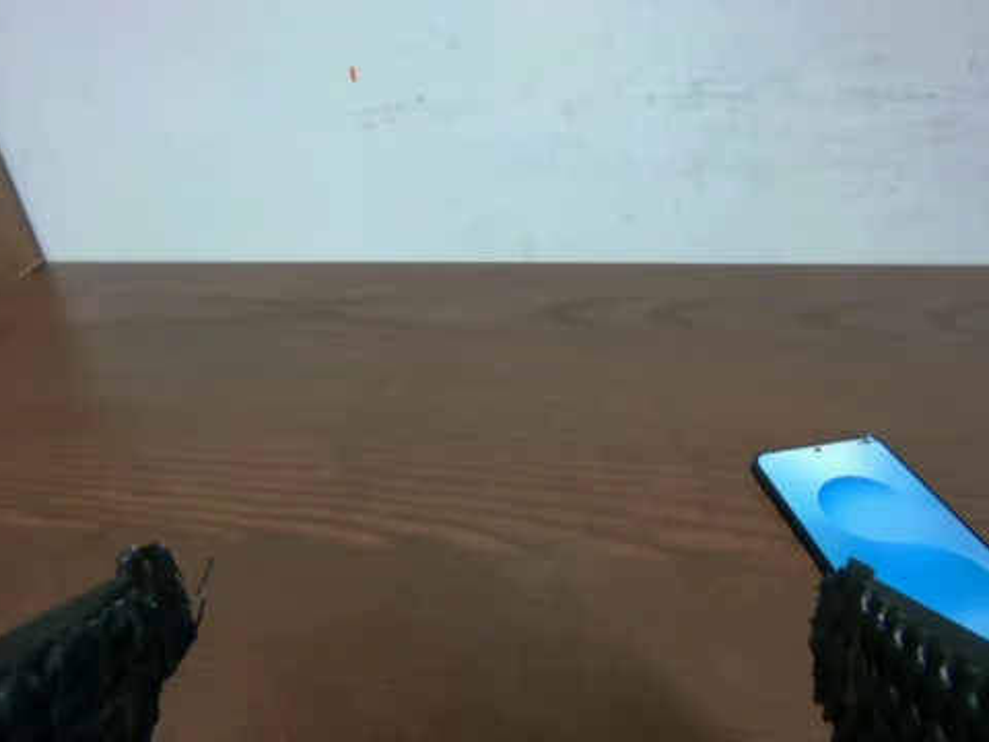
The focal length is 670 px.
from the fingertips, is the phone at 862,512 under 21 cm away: no
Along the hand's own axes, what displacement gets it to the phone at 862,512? right 17.3 cm / down 12.6 cm / forward 18.4 cm
